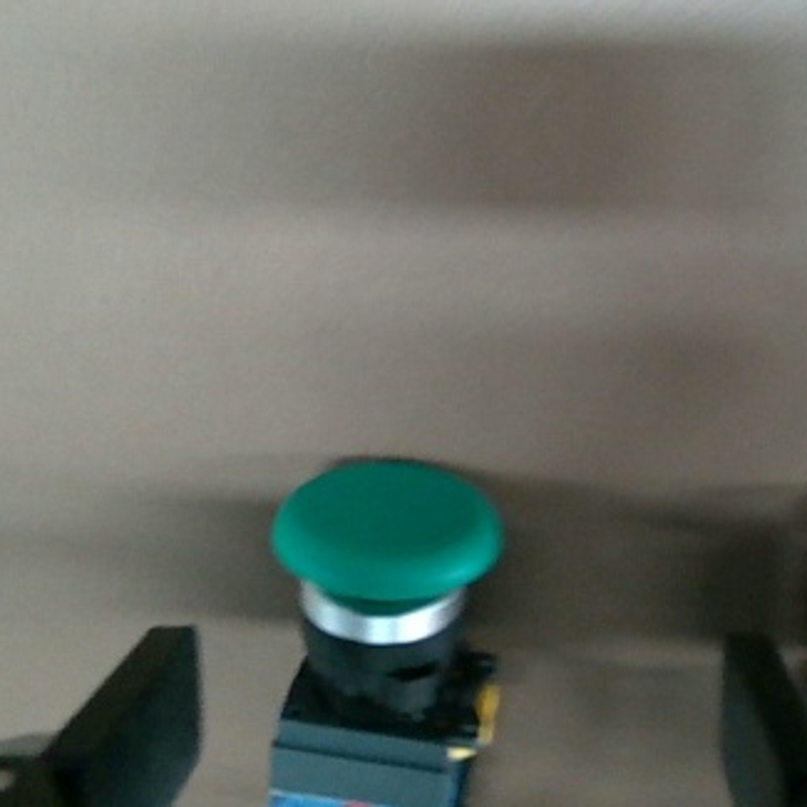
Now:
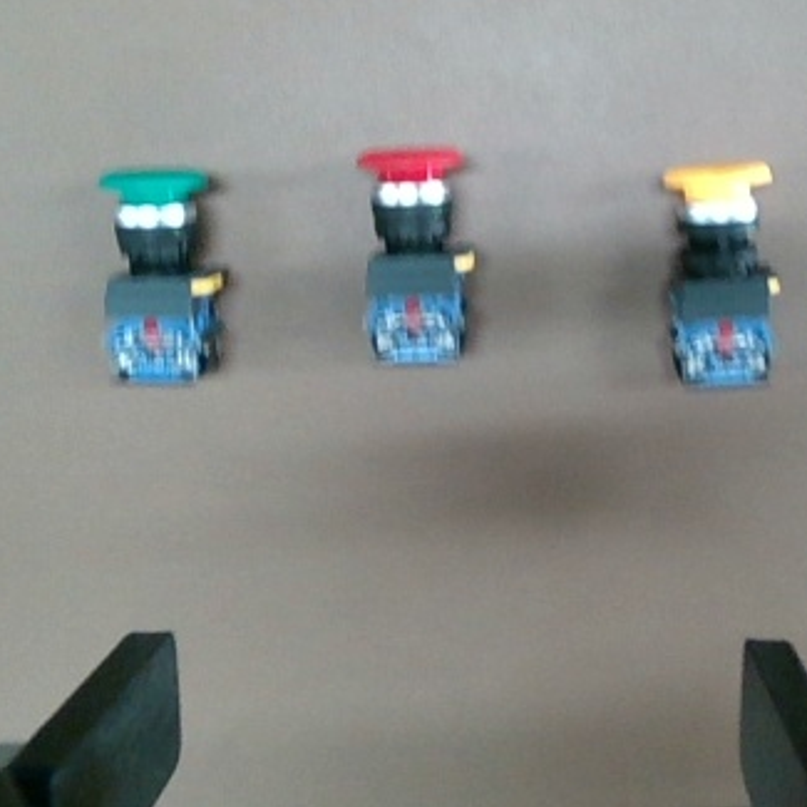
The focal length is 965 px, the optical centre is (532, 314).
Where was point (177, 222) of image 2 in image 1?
[433, 630]
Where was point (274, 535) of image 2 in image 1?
out of view
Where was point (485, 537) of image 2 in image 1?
out of view
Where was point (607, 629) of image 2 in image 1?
out of view
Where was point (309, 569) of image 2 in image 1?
out of view
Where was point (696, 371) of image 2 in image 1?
out of view
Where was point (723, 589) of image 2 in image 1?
out of view
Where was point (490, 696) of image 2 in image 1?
out of view
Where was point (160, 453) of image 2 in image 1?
out of view
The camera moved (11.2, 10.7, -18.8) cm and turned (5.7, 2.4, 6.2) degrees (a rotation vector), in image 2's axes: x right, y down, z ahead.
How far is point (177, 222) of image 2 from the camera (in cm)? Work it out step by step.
Match in image 1: (433, 630)
Lens distortion: small
Without the rotation = (433, 630) rotated by (-5.7, -2.4, -6.2) degrees = (429, 753)
Parallax in y = 753 - 222 = 531 px
Pixels from centre = 753 - 314 = 439 px
Depth = (focal length * move down - pixels from centre * move ahead) / parallax = (965 * 10.7 - 439 * (-18.8)) / 531 = (10325.5 - (-8253.2)) / 531 = 18578.7 / 531 = 35.0 cm
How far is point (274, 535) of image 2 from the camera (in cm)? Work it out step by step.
Match in image 1: out of view, so can't triangulate
Depth by eye: about 39.5 cm
